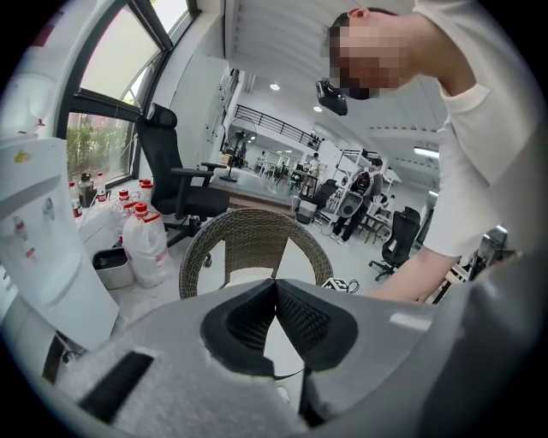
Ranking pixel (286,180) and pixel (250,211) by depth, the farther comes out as pixel (286,180).
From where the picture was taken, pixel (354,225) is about 2.22 meters away.
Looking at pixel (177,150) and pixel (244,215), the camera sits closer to pixel (244,215).
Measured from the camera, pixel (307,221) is 2.63 meters away.
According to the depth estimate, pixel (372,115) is 2.05 meters from the camera.
